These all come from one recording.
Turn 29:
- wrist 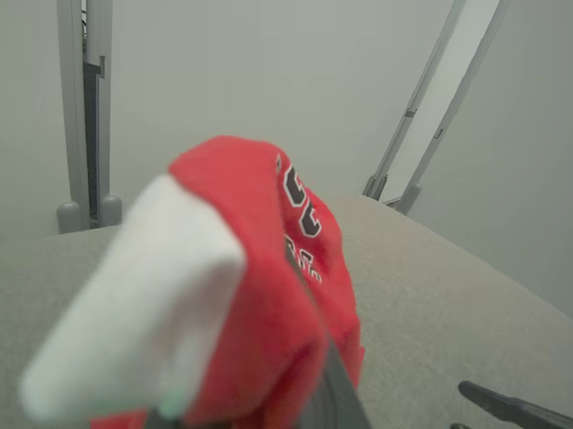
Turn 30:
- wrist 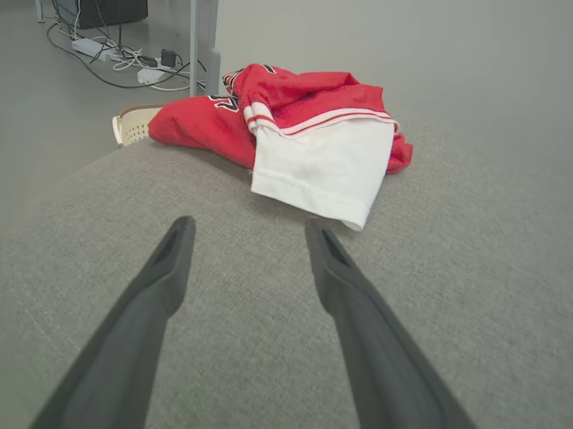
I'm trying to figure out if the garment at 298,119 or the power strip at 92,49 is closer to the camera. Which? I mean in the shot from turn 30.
garment
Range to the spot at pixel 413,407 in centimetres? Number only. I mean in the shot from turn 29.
21.8
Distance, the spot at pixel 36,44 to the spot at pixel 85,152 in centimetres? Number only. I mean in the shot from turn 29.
17.6
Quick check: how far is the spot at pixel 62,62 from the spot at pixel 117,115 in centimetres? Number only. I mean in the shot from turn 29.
11.3
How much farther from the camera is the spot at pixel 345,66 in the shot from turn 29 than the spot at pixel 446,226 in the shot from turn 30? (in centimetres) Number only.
51.1
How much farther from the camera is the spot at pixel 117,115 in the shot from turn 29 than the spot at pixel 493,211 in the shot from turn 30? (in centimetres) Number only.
23.3
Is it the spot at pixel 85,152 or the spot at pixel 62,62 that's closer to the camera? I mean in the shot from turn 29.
spot at pixel 62,62
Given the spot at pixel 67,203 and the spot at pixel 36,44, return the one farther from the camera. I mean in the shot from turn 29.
spot at pixel 67,203
